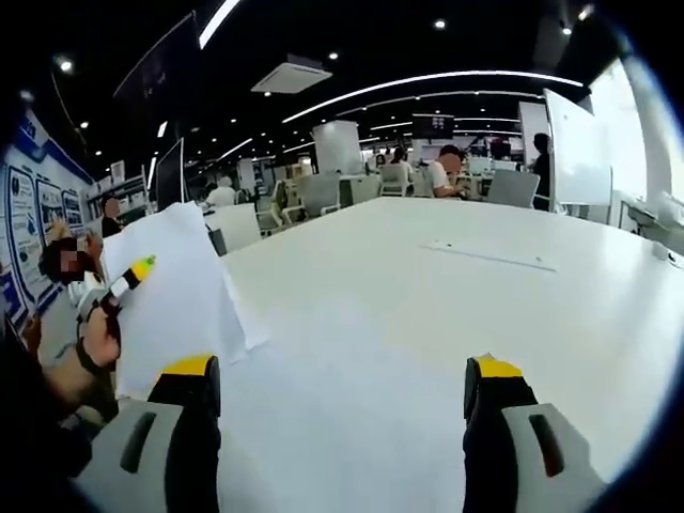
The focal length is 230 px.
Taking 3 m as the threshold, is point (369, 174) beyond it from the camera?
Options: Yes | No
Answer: Yes
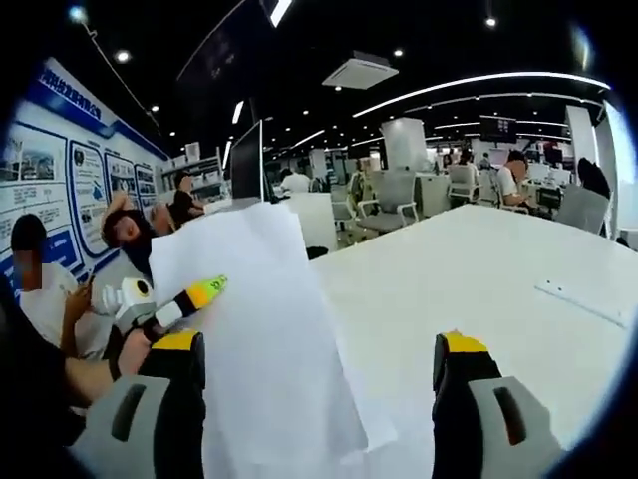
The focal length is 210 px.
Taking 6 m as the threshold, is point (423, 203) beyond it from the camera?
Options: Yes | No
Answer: No
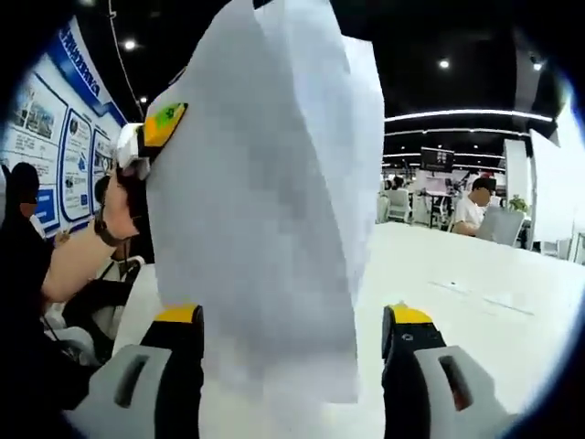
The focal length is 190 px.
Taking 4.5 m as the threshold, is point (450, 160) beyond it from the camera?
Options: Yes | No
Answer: No
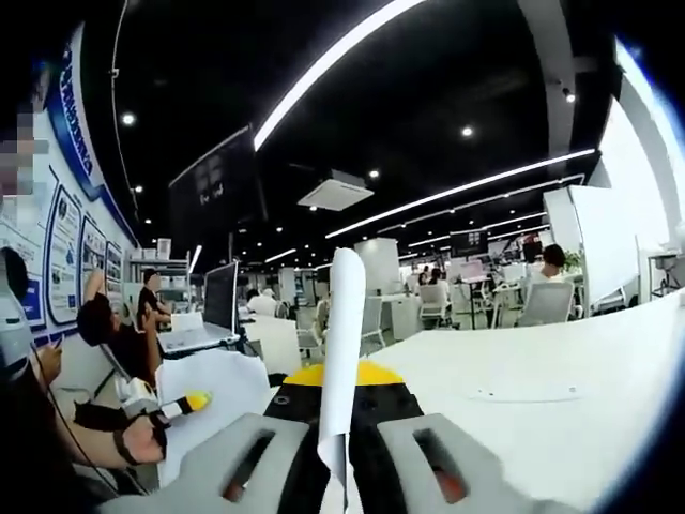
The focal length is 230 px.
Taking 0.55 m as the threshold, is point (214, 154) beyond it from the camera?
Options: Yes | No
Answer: Yes
